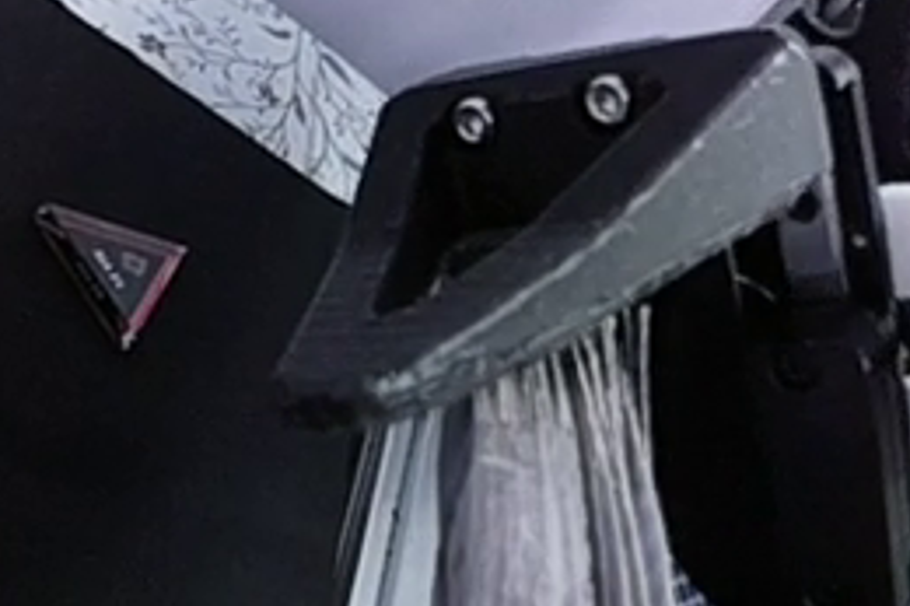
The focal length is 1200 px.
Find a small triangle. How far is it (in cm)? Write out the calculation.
Position in the image: (120, 264)
Opposite edges: (43, 235), (159, 300)
Apparent span = √((159 − 43)² + (300 − 235)²) = 133 px
True span ≈ 5.3 cm
Depth = focal length × true span / apparent span = 1200 × 5.3 / 133 = 47.8 cm
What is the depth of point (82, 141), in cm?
50.2
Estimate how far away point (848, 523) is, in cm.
17.6
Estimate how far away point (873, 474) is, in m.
0.173
